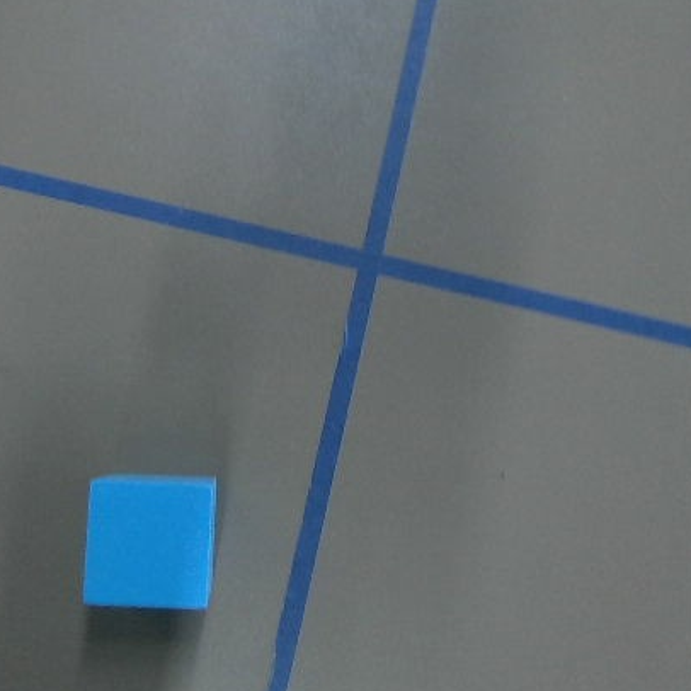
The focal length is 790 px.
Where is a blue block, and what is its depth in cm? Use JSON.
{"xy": [150, 521], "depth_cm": 31.8}
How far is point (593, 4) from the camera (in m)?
0.402
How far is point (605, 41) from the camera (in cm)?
40.0
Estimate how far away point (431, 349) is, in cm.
37.8
